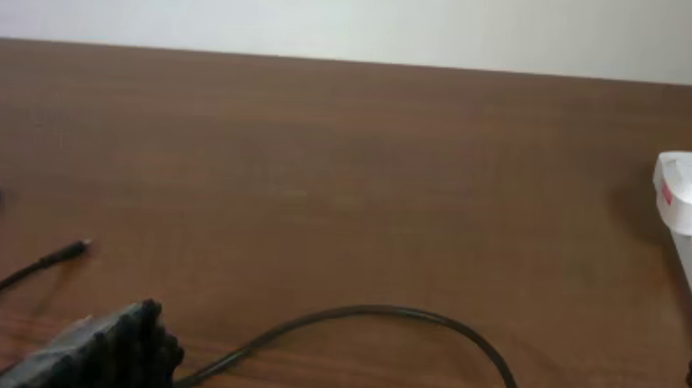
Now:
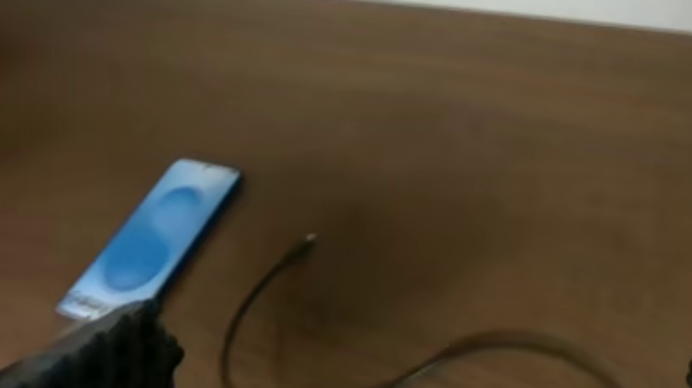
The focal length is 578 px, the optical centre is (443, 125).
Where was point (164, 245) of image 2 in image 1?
out of view
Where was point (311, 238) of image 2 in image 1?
[86, 242]
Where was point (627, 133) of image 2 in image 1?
[461, 141]
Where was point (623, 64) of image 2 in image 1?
[454, 93]
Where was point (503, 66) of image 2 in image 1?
[333, 96]
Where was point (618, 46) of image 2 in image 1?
[448, 82]
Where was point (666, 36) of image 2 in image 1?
[492, 75]
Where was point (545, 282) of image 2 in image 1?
[380, 263]
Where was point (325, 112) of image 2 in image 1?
[124, 134]
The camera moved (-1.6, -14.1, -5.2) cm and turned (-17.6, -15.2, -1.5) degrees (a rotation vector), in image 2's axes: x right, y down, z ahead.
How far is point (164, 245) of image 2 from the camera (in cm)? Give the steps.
In image 1: out of view, so can't triangulate
Depth by eye ≈ 46.4 cm
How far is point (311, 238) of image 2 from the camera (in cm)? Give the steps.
In image 1: (86, 242)
Lens distortion: small
Without the rotation = (86, 242) rotated by (17.6, 15.2, 1.5) degrees = (275, 52)
Parallax in y = 52 − 238 = -186 px
Pixels from centre = 52 − 125 = -73 px
Depth = (focal length × move down − pixels from centre × move ahead) / parallax = (578 × (-14.1) − (-73) × (-5.2)) / (-186) = (-8149.8 − 379.6) / (-186) = -8529.4 / (-186) = 45.9 cm
